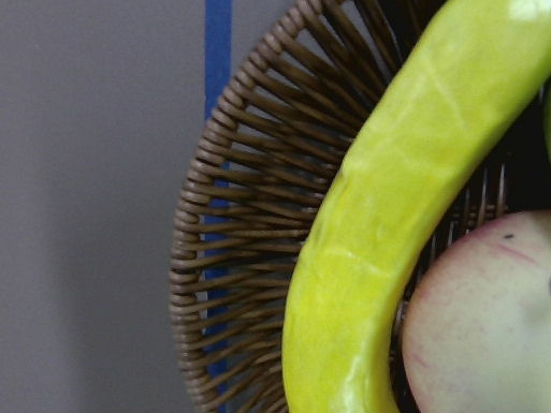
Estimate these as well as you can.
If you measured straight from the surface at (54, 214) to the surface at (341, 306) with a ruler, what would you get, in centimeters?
Approximately 14.2 cm.
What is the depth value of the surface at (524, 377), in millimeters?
Somewhere near 110 mm.
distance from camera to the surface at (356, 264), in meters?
Its depth is about 0.124 m.
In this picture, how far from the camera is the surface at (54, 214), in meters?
I'd estimate 0.211 m.
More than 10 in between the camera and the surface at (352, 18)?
No.
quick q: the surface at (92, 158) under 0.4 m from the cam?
Yes.
